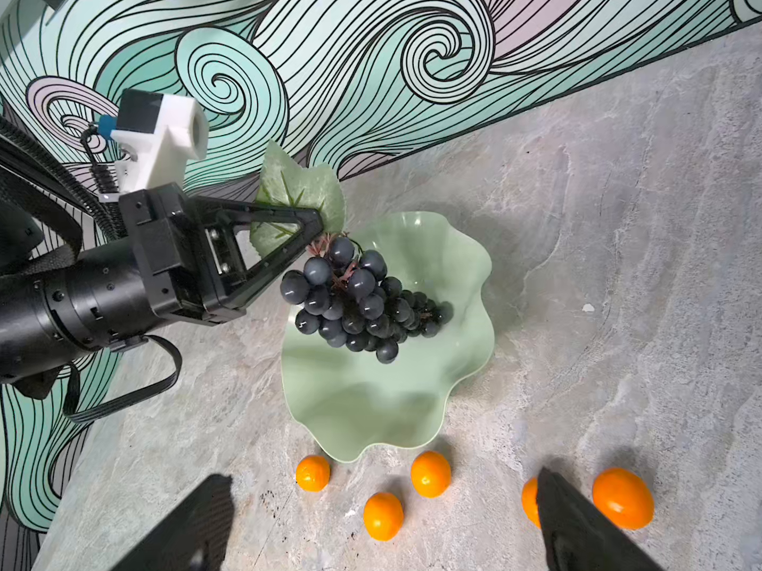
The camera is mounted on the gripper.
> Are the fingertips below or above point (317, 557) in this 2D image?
In the 2D image, the fingertips are above point (317, 557).
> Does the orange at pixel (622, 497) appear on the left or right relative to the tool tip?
Right, judging by the image.
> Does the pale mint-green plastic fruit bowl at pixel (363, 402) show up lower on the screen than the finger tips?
No.
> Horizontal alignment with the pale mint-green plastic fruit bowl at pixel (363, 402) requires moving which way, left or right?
Easy: left.
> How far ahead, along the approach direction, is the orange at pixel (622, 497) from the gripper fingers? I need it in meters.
0.079 meters or so.
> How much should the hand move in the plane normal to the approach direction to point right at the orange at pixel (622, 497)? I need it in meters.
Go 0.151 meters right and 0.119 meters down.
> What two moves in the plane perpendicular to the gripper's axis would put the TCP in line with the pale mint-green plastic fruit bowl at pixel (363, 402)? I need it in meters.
Shift 0.013 meters left and 0.167 meters down.
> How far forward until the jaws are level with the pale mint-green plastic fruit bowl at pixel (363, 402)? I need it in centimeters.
Approximately 20.8 centimeters.
